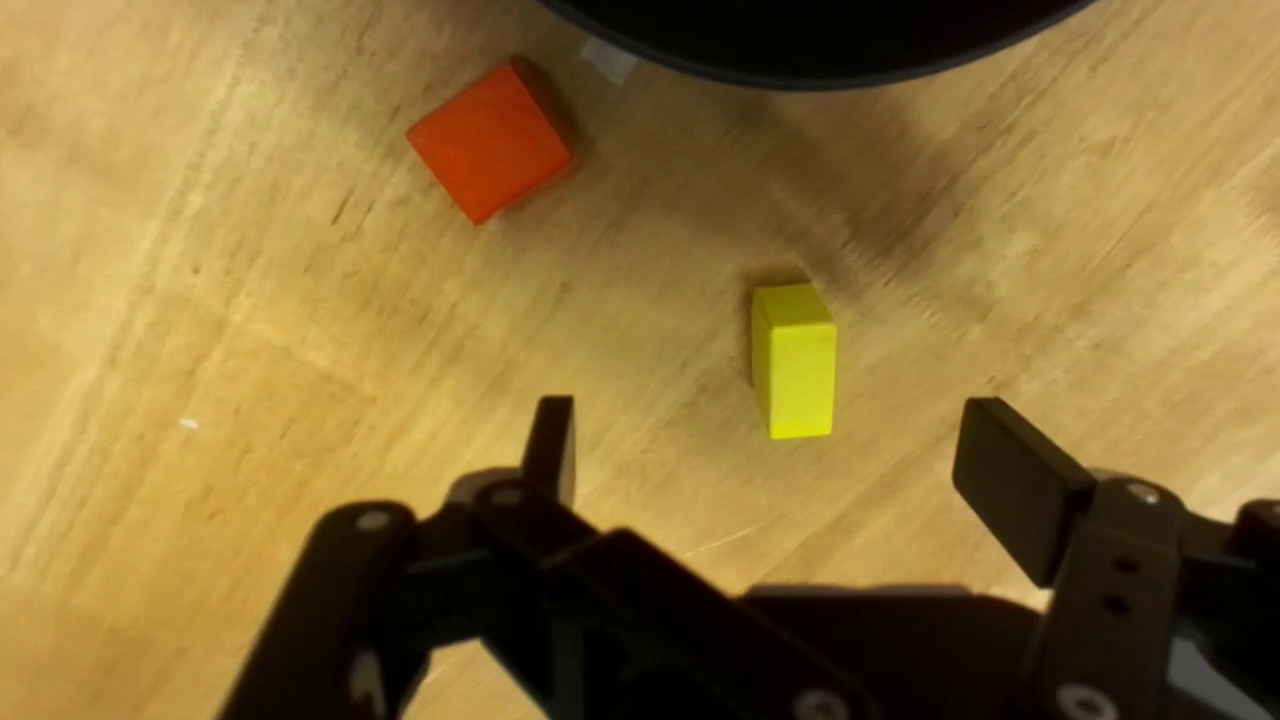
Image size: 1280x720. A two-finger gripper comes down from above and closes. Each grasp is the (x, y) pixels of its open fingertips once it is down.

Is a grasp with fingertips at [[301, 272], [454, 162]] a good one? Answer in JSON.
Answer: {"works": false, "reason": "finger_hits_object"}

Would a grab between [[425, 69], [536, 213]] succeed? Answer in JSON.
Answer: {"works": true}

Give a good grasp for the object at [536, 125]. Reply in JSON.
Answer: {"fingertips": [[414, 192], [586, 76]]}

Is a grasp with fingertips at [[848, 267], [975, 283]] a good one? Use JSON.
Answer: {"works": false, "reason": "misses"}

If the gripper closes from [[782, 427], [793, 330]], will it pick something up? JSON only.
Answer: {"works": false, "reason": "finger_hits_object"}

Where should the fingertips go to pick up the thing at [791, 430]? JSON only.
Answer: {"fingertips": [[715, 351], [855, 345]]}

